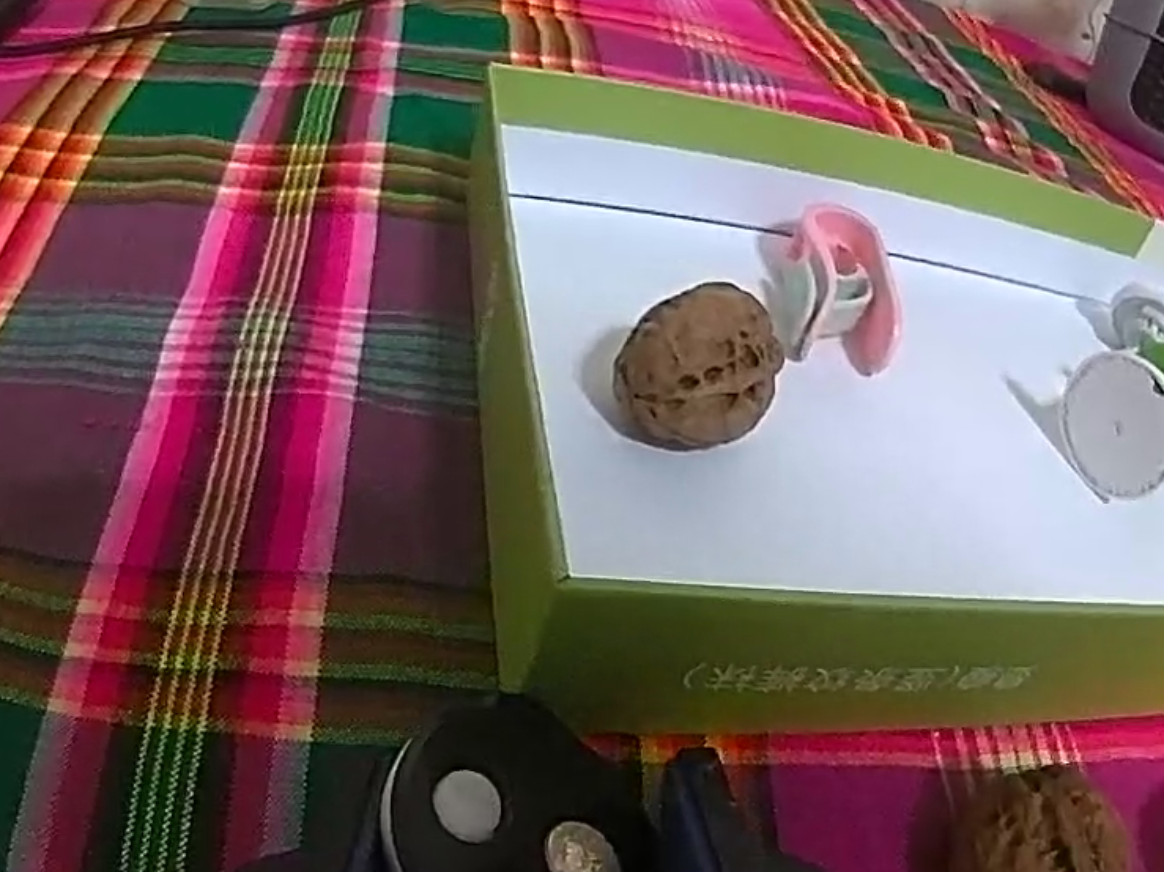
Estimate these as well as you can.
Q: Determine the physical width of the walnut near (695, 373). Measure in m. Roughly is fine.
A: 0.03 m
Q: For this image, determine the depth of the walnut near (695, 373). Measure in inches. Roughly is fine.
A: 6 in
